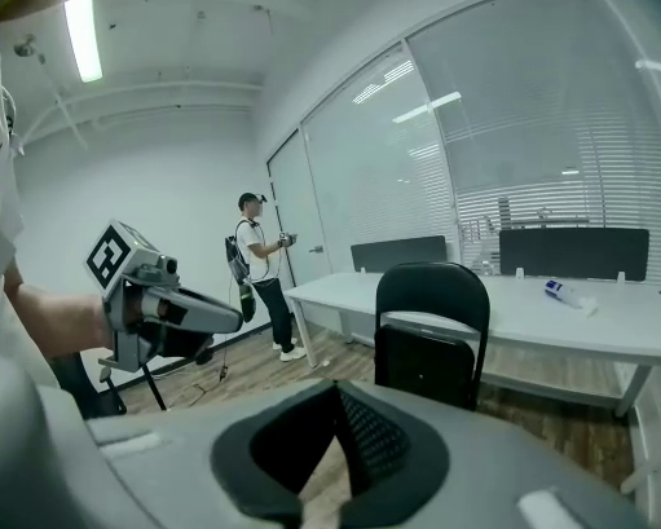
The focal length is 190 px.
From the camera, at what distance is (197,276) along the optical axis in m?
2.171

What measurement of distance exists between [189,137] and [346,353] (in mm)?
3359

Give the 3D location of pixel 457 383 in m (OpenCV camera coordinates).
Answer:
(0.425, 0.389, 0.503)

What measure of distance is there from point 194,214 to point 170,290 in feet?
8.602

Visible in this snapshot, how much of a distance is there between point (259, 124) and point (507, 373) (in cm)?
386.4

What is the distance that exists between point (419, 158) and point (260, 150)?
2.409 metres

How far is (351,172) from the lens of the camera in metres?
1.534

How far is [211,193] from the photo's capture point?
2.304m

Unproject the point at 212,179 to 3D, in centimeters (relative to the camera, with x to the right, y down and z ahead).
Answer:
(-156.1, -116.5, 231.3)

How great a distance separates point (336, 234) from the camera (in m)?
1.822

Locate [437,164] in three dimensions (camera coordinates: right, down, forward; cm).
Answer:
(62.1, -59.9, 100.6)

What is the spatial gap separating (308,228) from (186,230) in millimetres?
1535

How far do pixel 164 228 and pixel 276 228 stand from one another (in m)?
1.437

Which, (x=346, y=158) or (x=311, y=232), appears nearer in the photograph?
(x=346, y=158)

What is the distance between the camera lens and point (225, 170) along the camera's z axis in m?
2.407

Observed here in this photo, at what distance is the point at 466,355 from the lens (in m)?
0.480

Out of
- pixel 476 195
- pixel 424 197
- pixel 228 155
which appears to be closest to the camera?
pixel 476 195

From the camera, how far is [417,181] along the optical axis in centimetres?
113.2

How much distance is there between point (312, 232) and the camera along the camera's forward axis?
212.5 centimetres

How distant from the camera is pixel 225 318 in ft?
0.593

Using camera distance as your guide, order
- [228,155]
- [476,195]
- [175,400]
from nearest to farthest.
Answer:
[476,195] < [175,400] < [228,155]

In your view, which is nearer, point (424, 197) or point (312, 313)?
point (424, 197)

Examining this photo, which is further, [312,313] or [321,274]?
[312,313]
